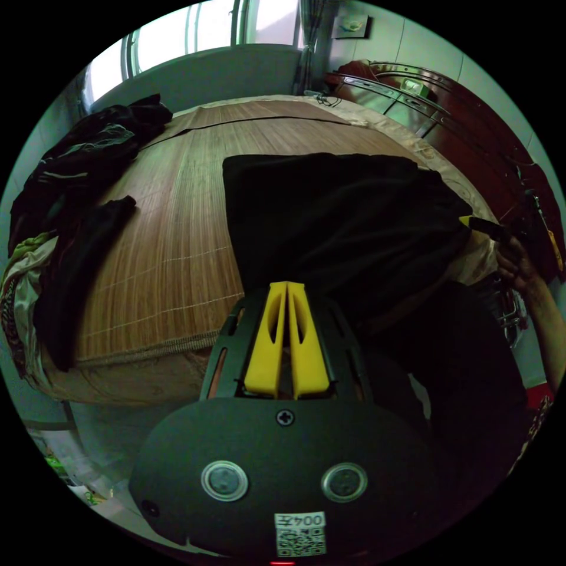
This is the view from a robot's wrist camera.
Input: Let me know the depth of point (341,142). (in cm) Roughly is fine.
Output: 49 centimetres
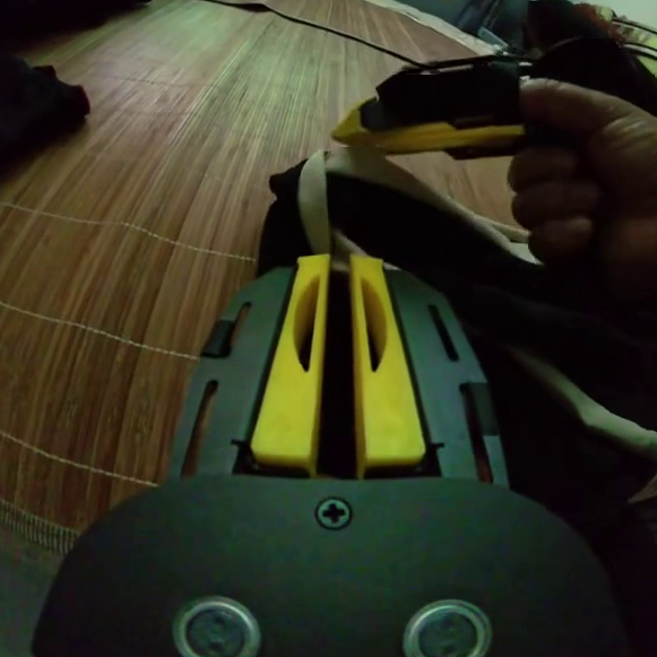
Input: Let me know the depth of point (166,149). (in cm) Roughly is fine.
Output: 26 centimetres
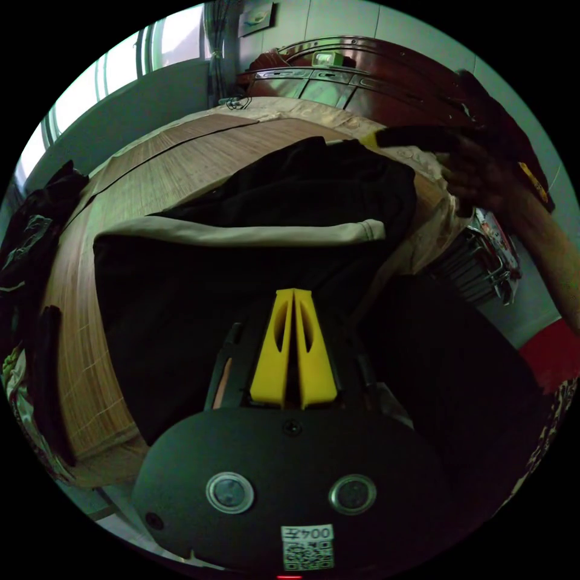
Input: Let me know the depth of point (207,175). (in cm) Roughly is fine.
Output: 36 centimetres
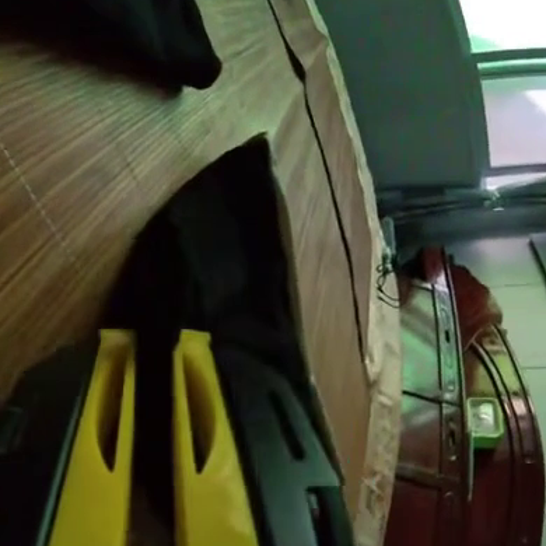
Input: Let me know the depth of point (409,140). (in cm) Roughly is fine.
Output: 275 centimetres
